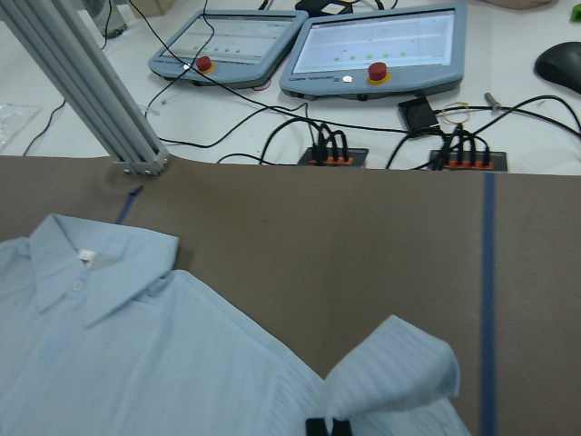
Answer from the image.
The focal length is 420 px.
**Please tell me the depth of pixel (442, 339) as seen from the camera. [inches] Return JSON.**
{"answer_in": 12.9}

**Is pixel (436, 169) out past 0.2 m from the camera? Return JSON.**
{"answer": true}

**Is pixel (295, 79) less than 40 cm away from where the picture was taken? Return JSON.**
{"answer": false}

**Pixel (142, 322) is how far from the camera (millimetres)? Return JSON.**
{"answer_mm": 406}

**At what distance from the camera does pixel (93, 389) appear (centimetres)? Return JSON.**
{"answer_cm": 37.4}

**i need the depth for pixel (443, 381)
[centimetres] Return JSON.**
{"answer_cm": 20.3}

